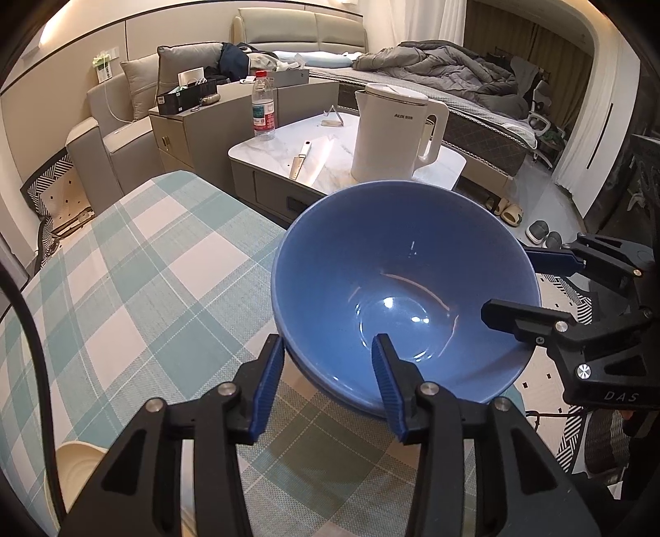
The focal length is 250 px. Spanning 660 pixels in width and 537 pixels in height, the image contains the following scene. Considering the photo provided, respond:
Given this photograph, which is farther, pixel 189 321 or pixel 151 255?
pixel 151 255

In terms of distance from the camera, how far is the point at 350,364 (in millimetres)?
157

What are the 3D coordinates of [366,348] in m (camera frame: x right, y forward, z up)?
(0.028, 0.178, -0.054)

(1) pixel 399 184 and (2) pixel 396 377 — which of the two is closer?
(2) pixel 396 377

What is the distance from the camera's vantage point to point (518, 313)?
102 millimetres

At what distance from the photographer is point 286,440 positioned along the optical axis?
16.3cm

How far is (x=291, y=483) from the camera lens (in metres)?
0.141

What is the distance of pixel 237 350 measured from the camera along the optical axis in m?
0.207

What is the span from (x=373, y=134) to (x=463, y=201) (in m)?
0.363

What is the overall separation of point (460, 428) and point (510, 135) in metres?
1.380

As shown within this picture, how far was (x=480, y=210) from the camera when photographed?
0.160 meters

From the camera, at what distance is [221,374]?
191 millimetres

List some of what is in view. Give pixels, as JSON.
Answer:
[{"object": "cream dish", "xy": [78, 459]}]

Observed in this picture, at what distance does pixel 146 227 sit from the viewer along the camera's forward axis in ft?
0.976

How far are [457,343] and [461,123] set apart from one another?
133.6cm

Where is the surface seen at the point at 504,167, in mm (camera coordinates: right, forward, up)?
(918, 996, 557)

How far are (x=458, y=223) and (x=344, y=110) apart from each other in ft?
4.936

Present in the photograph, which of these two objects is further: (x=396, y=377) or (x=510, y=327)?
(x=510, y=327)
